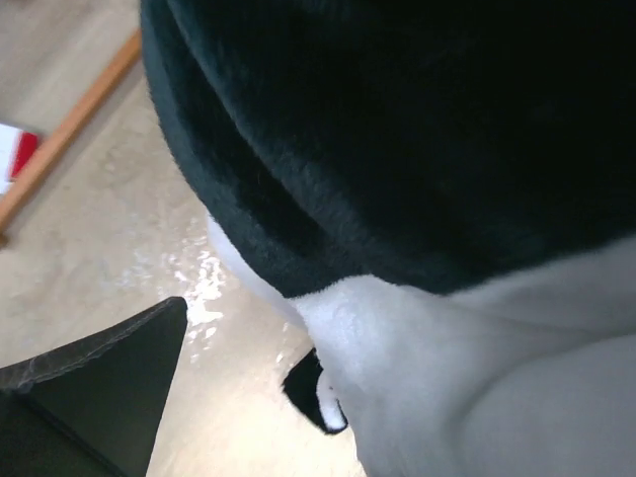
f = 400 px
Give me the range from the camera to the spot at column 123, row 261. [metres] Somewhere near 0.291 m.
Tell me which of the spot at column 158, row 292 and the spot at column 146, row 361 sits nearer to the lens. The spot at column 146, row 361, by the look of it.
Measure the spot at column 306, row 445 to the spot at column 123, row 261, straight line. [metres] It's about 0.186 m.
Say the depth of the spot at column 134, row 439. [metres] Maybe 0.095 m.
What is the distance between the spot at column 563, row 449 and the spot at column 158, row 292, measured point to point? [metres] approx 0.278 m
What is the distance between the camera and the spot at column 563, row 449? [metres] Its depth is about 0.055 m.
